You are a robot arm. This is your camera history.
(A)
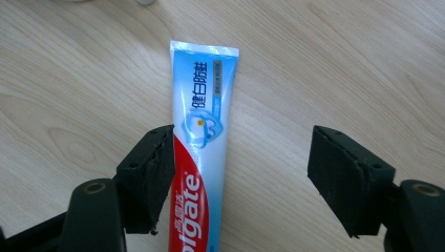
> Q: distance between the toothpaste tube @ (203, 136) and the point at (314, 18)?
It comes to 15.5 cm.
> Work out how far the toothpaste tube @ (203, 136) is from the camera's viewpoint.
The depth is 17.1 cm.
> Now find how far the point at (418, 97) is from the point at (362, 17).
Roughly 9.3 cm in a straight line.
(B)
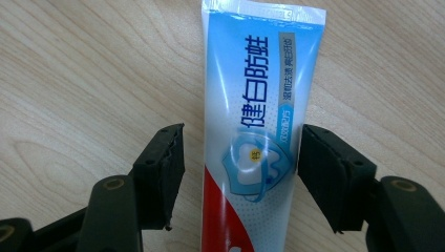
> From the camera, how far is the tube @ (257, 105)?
About 9.8 cm.
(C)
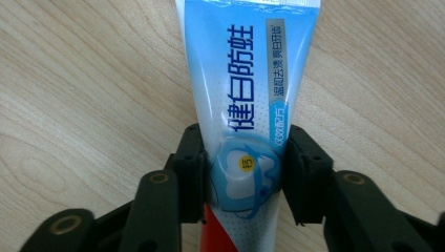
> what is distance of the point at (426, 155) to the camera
11.4 cm, roughly.
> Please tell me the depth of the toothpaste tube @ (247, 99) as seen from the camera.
Somewhere near 7.6 cm.
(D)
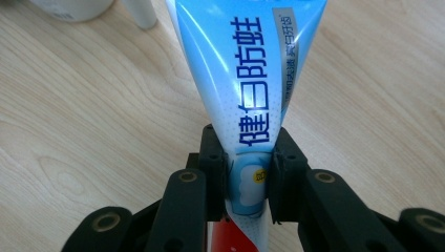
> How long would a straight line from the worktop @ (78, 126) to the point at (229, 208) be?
Estimated: 15.2 cm.
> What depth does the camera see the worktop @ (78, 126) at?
About 18.2 cm.
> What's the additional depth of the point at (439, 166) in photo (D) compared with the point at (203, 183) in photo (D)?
It's 12.2 cm farther away.
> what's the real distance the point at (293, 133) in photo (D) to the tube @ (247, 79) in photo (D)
~12.5 cm
